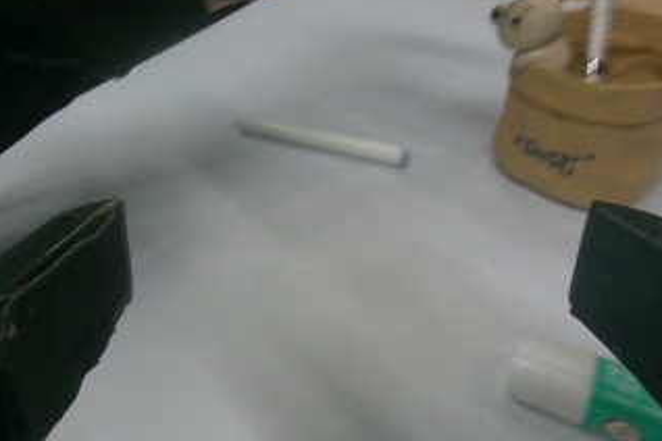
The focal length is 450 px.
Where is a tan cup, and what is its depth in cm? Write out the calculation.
Location: (588, 134)
Edge pixels: (556, 199), (640, 11)
Span in the image = sqrt((640 - 556)^2 + (199 - 11)^2) = 206 px
True span ≈ 9.7 cm
Distance from the camera = focal length * true span / span in the image = 450 * 9.7 / 206 = 21.2 cm
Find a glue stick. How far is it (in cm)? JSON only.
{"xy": [569, 383], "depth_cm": 15.5}
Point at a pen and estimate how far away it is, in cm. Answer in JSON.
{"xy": [344, 144], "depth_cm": 30.7}
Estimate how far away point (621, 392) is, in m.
0.149
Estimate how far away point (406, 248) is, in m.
0.244
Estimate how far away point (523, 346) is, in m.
0.168
